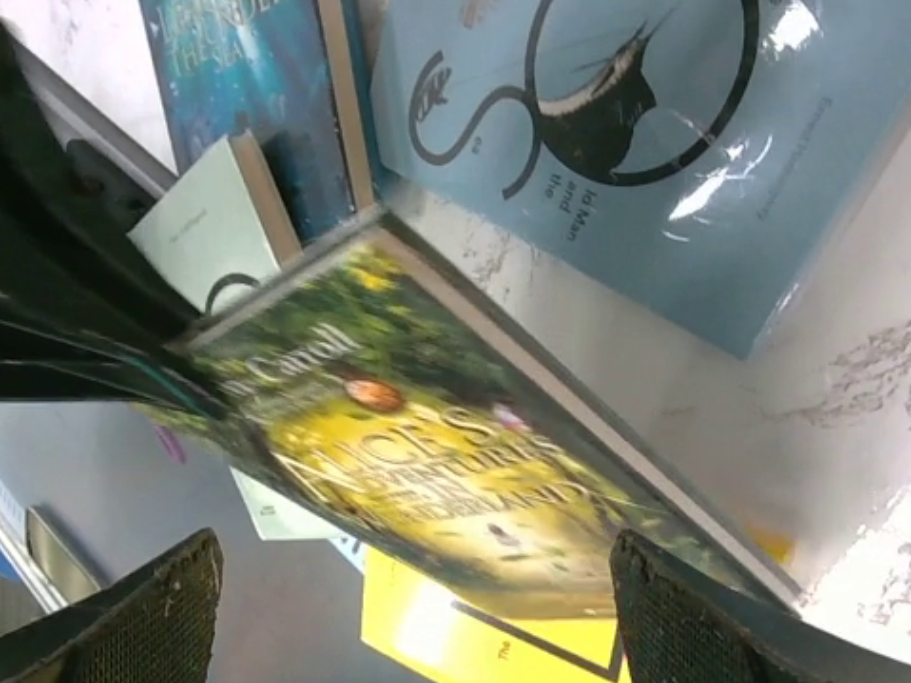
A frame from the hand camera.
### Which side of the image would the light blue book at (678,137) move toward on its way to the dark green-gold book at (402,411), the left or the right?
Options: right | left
left

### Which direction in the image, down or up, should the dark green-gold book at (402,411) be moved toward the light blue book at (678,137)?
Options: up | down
up

